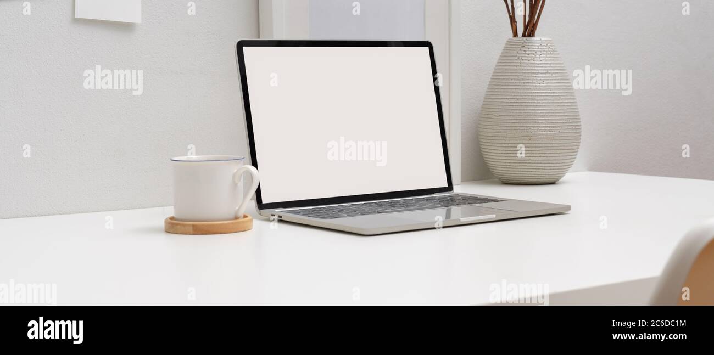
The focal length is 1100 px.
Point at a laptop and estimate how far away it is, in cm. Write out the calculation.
Position in the image: (356, 140)
Opposite edges: (239, 71), (564, 211)
Size in the image = sqrt((564 - 239)^2 + (211 - 71)^2) = 354 px
True size: about 45.7 cm
Distance from the camera = focal length * true size / size in the image = 1100 * 45.7 / 354 = 142.0 cm
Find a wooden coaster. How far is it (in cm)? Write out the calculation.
Position in the image: (207, 226)
Opposite edges: (163, 227), (252, 225)
Size in the image = sqrt((252 - 163)^2 + (227 - 225)^2) = 89 px
True size: about 9.9 cm
Distance from the camera = focal length * true size / size in the image = 1100 * 9.9 / 89 = 122.4 cm
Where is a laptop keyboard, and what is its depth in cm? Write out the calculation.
Position in the image: (390, 205)
Opposite edges: (287, 212), (499, 201)
Size in the image = sqrt((499 - 287)^2 + (212 - 201)^2) = 212 px
True size: about 26.4 cm
Distance from the camera = focal length * true size / size in the image = 1100 * 26.4 / 212 = 137.0 cm
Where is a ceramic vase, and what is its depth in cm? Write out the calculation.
Position in the image: (530, 114)
Opposite edges: (528, 182), (530, 37)
Size in the image = sqrt((530 - 528)^2 + (182 - 37)^2) = 145 px
True size: about 21.9 cm
Distance from the camera = focal length * true size / size in the image = 1100 * 21.9 / 145 = 166.1 cm
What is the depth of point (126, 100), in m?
1.406
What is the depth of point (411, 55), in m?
1.517
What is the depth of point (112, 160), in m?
1.406
